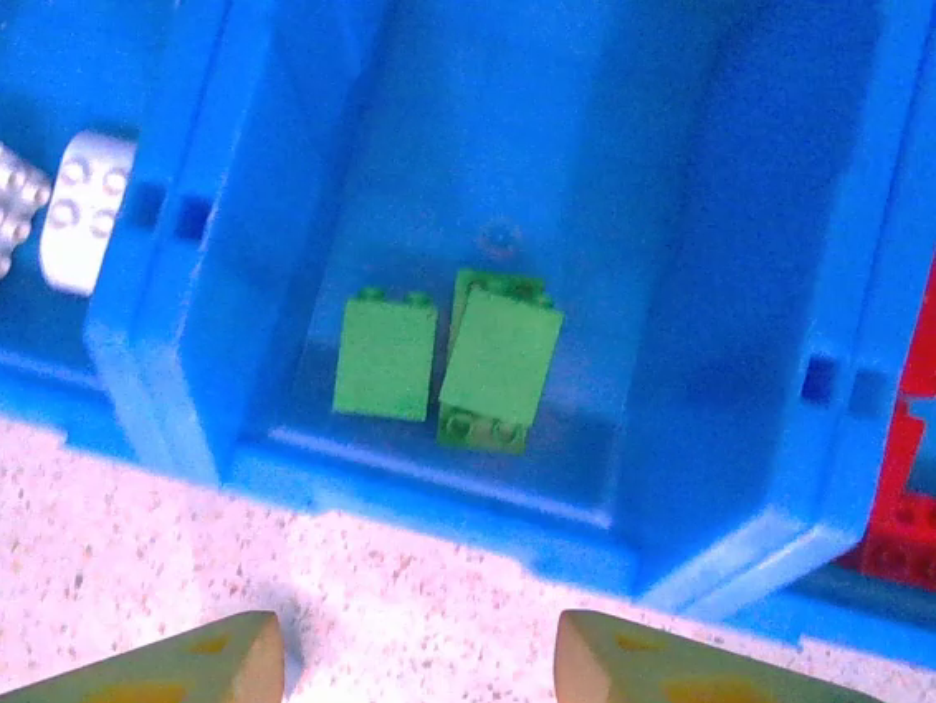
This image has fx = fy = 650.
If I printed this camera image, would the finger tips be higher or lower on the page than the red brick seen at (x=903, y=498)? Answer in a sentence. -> In the camera image, the finger tips appear lower than the red brick seen at (x=903, y=498).
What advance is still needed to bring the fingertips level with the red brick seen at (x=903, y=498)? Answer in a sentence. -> Ignoring sideways offset, the red brick seen at (x=903, y=498) is ahead of the fingertips along the tool axis by 11.9 cm.
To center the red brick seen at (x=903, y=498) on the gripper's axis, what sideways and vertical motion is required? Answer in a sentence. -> Aligning the claw with the red brick seen at (x=903, y=498) in the gripper's own frame takes 17.1 cm to the right and 5.7 cm down.
